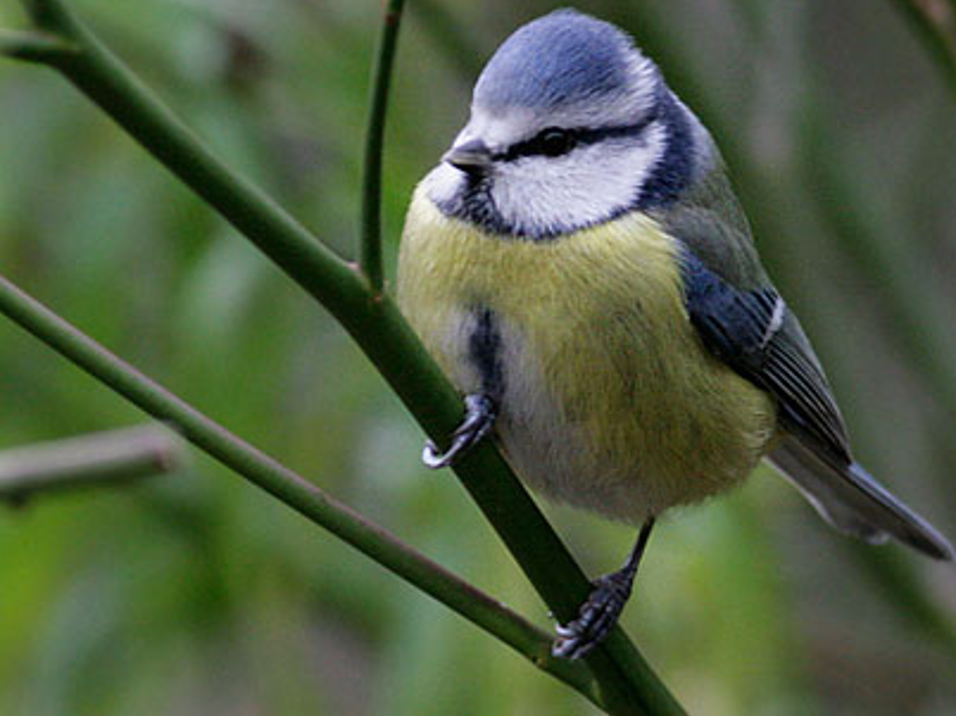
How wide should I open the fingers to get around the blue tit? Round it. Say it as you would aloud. five centimetres
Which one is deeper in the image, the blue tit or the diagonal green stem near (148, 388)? the blue tit
